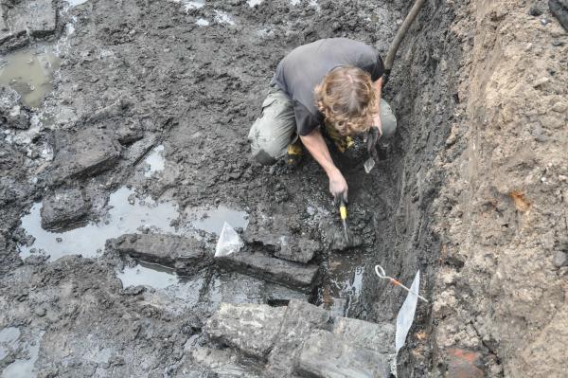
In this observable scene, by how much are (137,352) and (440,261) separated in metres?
2.08

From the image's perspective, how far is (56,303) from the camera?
141 inches

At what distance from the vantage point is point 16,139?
4543 millimetres

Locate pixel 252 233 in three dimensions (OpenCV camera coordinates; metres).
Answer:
(-0.24, 0.34, 3.80)

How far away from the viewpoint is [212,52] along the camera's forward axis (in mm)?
5145

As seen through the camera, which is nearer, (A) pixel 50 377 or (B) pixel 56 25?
(A) pixel 50 377

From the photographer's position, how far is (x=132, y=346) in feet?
11.1

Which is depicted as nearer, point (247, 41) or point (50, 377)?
point (50, 377)

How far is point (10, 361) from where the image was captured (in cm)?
332

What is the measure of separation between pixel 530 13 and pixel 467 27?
2.01ft

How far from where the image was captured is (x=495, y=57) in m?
2.77

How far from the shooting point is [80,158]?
4.26m

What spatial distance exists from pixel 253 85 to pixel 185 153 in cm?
99

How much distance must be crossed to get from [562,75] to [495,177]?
23.0 inches

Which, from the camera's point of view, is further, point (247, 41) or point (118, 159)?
point (247, 41)

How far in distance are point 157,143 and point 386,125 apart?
2033 millimetres

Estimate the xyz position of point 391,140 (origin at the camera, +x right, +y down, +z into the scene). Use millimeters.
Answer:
(867, -389, 4039)

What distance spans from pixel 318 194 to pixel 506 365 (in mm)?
2199

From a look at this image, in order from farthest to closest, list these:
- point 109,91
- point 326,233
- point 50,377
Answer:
point 109,91 > point 326,233 > point 50,377

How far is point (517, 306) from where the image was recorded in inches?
81.9

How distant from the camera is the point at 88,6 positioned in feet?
18.8

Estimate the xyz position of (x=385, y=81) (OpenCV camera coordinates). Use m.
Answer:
(0.86, -0.91, 4.21)

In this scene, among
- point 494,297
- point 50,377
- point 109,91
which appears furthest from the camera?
point 109,91
